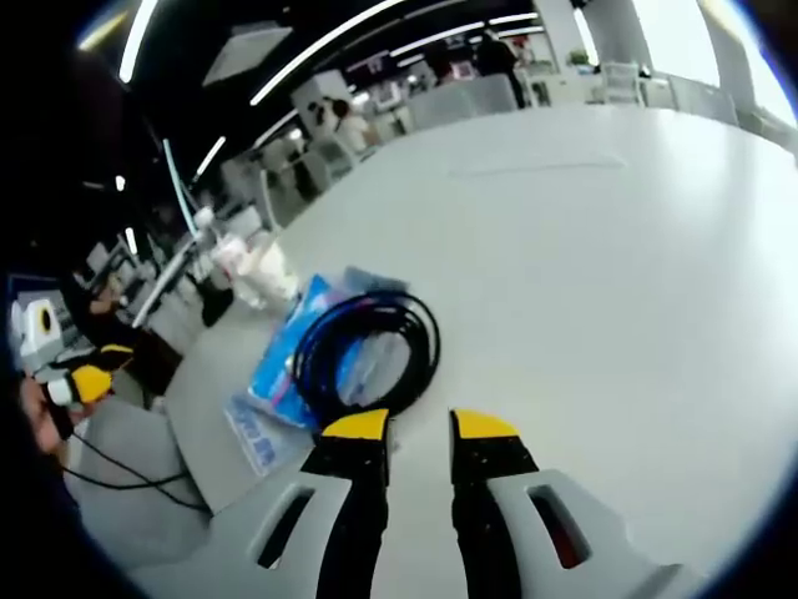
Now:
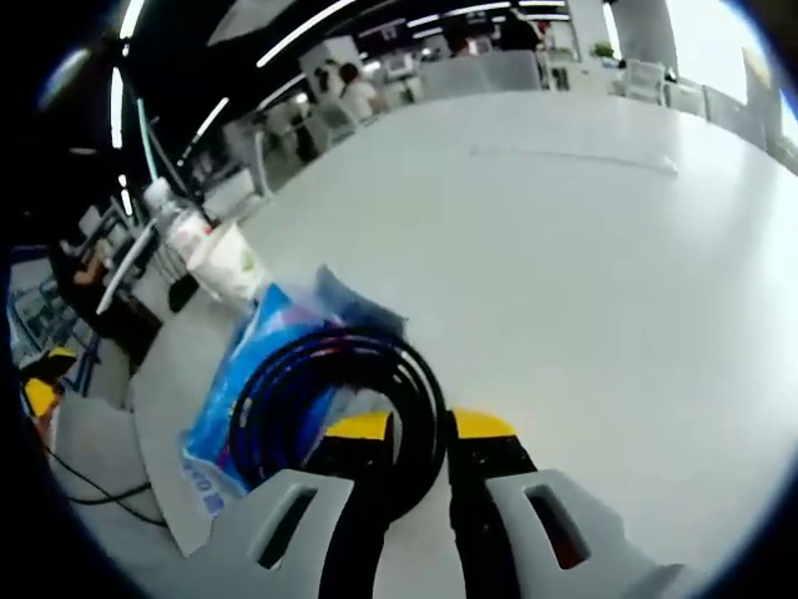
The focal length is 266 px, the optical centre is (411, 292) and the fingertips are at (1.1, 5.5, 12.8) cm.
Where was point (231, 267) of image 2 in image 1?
[275, 273]
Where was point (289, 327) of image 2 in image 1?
[329, 303]
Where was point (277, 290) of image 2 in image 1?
[320, 279]
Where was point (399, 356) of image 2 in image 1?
[406, 308]
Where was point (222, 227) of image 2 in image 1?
[262, 245]
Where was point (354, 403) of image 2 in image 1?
[376, 344]
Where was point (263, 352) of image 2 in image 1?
[311, 319]
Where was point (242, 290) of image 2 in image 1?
[283, 291]
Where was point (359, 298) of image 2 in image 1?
[378, 279]
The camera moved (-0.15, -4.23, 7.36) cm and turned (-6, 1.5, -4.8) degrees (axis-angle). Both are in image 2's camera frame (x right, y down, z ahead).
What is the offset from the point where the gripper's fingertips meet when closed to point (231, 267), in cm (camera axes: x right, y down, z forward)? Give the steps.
In image 1: (275, 273)
Lens distortion: too large to triangulate
Depth ≈ 19.4 cm
Right of the camera ≈ -15.9 cm
Down from the camera ≈ -2.2 cm
From the fingertips = (right, down, depth) − fingertips = (-15.9, -2.2, 19.4) − (1.1, 5.5, 12.8) = (-17.0, -7.7, 6.6) cm
Would closing now pinch that exact spot? no
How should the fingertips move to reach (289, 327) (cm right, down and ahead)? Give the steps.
In image 1: (329, 303)
Lens distortion: small
Without the rotation = (329, 303) rotated by (6, -1.5, 4.8) degrees = (322, 268)
Parallax in y = 268 − 327 = -59 px
Pixels from centre = 268 − 292 = -24 px
Depth = (focal length × move down − pixels from centre × move ahead) / parallax = (266 × (-4.23) − (-24) × 7.36) / (-59) = (-1125.18 − (-176.64)) / (-59) = -948.54 / (-59) = 16.1 cm
Right of the camera ≈ -8.1 cm
Down from the camera ≈ 2.3 cm
From the fingertips = (right, down, depth) − fingertips = (-8.1, 2.3, 16.1) − (1.1, 5.5, 12.8) = (-9.2, -3.2, 3.3) cm
Would closing now pinch that exact spot? no
